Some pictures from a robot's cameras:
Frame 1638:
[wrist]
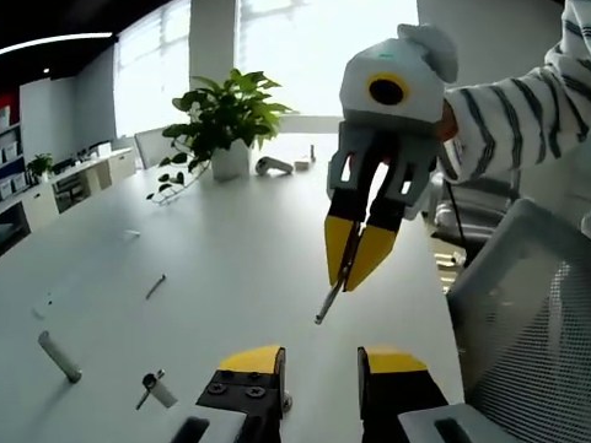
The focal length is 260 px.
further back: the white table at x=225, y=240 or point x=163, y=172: Point x=163, y=172.
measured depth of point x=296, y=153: 113.8 centimetres.
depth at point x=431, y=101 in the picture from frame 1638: 14.2 centimetres.
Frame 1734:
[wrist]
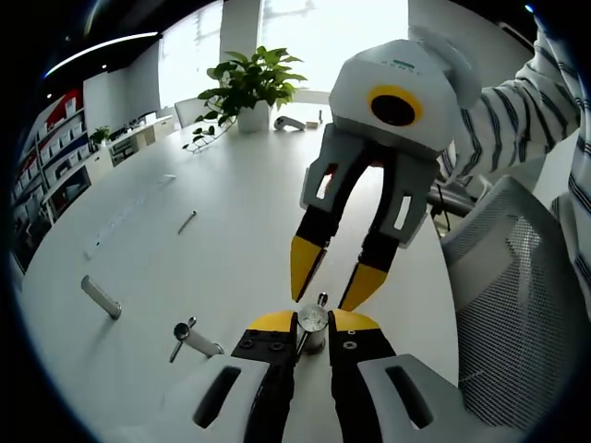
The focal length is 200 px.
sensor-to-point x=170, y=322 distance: 14.9 centimetres.
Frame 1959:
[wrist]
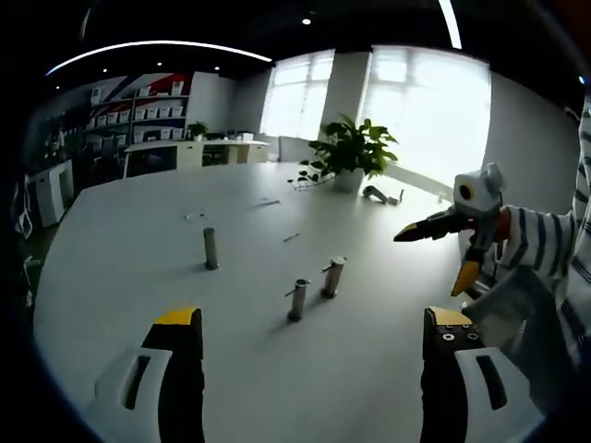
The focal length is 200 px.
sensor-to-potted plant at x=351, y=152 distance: 79.0 centimetres.
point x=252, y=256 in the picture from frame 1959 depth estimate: 34.0 centimetres.
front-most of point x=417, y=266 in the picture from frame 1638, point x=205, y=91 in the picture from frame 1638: Point x=417, y=266 in the picture from frame 1638.
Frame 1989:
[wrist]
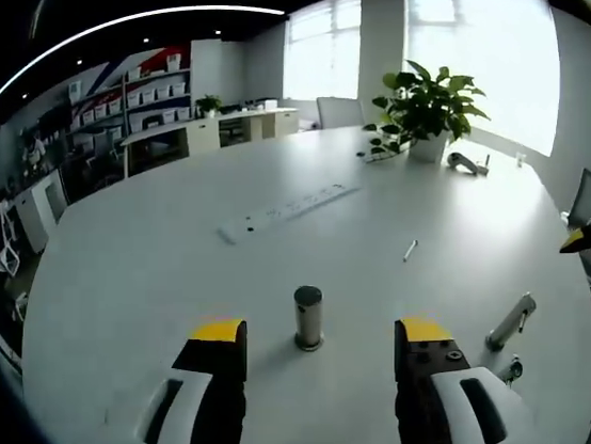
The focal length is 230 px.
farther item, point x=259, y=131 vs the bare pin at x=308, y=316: Point x=259, y=131.
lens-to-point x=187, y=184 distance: 51.1 centimetres.
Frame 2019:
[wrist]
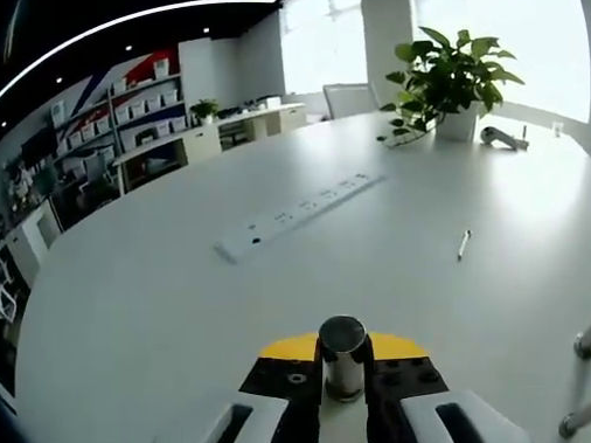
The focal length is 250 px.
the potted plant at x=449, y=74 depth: 48.1 centimetres.
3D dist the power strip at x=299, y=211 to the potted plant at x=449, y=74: 57.7 centimetres.
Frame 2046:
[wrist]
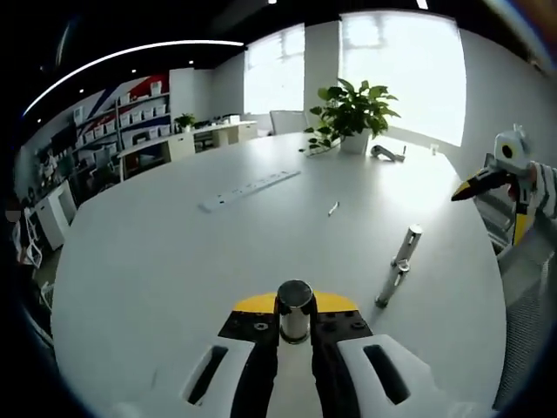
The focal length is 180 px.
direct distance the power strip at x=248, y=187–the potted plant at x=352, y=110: 57.2 centimetres.
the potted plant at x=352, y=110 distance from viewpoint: 66.3 centimetres.
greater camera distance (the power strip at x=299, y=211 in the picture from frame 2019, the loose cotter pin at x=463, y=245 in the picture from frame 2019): The power strip.
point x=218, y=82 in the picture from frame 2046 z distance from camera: 387.6 centimetres.
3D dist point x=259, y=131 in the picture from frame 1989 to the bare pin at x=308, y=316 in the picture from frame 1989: 353.3 centimetres.
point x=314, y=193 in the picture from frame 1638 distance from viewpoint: 65.4 centimetres.
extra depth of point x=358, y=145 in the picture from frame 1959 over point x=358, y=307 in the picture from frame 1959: 52.1 centimetres.
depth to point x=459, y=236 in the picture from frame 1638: 95.6 centimetres.
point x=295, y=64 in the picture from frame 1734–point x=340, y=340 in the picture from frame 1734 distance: 258.7 centimetres.
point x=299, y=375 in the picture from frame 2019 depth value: 7.2 centimetres.
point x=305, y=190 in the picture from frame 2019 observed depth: 39.1 centimetres.
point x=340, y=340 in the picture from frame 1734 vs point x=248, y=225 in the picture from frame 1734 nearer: Point x=340, y=340 in the picture from frame 1734.
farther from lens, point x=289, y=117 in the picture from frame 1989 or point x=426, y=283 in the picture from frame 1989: Point x=289, y=117 in the picture from frame 1989.
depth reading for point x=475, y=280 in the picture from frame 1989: 21.3 centimetres.
